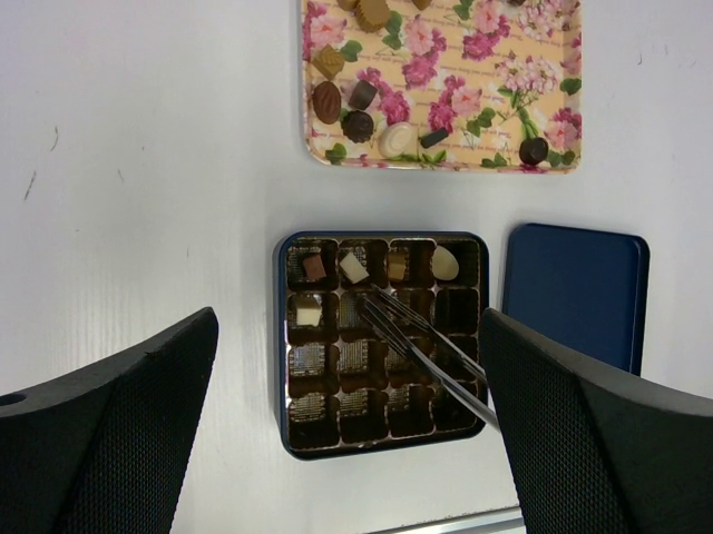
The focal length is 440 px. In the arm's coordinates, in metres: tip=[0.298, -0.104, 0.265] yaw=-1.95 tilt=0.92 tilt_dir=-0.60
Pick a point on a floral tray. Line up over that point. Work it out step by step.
Floral tray: pixel (445, 83)
Where the gripper would land: (281, 297)
Offset right in the picture: about 0.161 m
Offset up in the picture: about 0.203 m
Picture right, in the arm's axes = (cos(yaw), sin(yaw)) = (cos(-1.95), sin(-1.95)) = (-0.370, -0.929)
Picture up, in the arm's axes = (-sin(yaw), cos(yaw)) = (0.929, -0.370)
Move = offset right * picture right + offset up * picture up = 0.161 * (-0.370, -0.929) + 0.203 * (0.929, -0.370) = (0.129, -0.225) m
Goal = tip + move = (0.298, -0.104) + (0.129, -0.225) = (0.427, -0.329) m
Distance to move = sqrt(0.129^2 + (-0.225)^2) = 0.259 m
Lined up already (within 0.02 m)? 0.259 >= 0.02, so no
